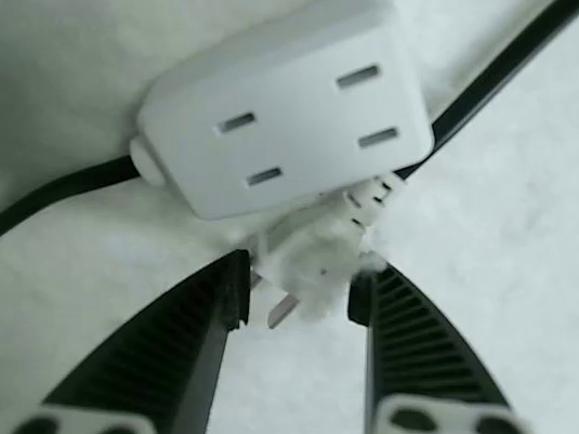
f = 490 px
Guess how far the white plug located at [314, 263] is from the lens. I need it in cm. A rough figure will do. The white plug located at [314, 263] appears at a camera distance of 12 cm.
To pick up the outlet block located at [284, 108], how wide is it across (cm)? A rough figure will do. The outlet block located at [284, 108] has a width of 3 cm.
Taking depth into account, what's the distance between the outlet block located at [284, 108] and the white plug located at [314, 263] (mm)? In the real scene, the outlet block located at [284, 108] and the white plug located at [314, 263] are separated by 47 mm, point to point.
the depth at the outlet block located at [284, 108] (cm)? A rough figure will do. The outlet block located at [284, 108] is at a depth of 8 cm.
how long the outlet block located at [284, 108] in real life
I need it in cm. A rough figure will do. Lengthwise, the outlet block located at [284, 108] comes in at around 6 cm.
